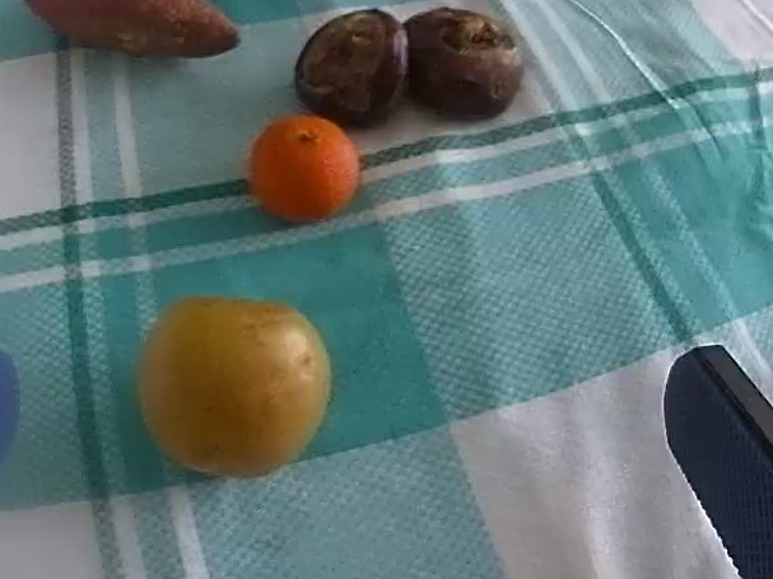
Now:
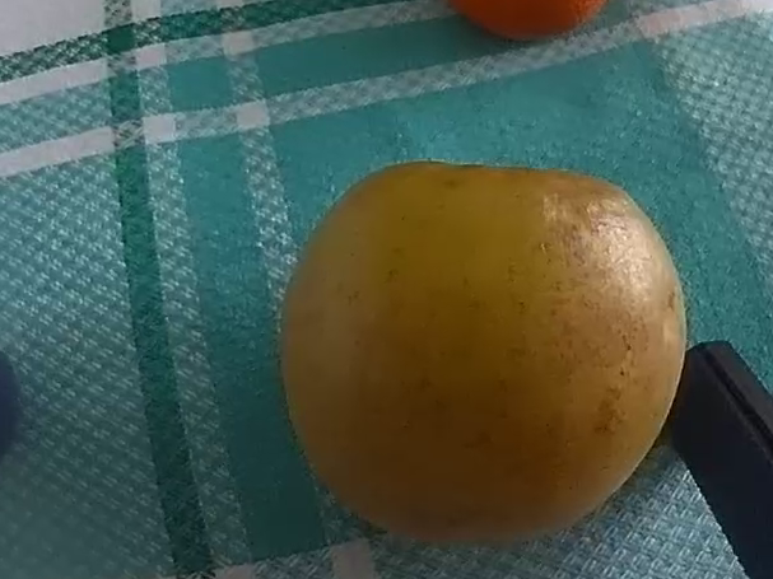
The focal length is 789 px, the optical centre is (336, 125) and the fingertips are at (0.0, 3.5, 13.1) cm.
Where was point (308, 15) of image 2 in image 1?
[178, 204]
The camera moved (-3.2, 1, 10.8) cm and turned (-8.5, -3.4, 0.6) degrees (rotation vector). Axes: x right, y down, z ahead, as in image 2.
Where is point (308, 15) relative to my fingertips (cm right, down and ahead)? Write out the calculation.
Same point in image 1: (178, 204)
Lens distortion: too large to triangulate
Estimated depth ≈ 14.9 cm
Right of the camera = (x - centre x) * depth / focal length = (308 - 336) * 14.9 / 789 = -0.5 cm
Down from the camera = (y - centre y) * depth / focal length = (15 - 125) * 14.9 / 789 = -2.1 cm
Offset = (right, down, depth) - fingertips = (-0.5, -2.1, 14.9) - (0.0, 3.5, 13.1) = (-0.5, -5.6, 1.8) cm
Between the fingers? no
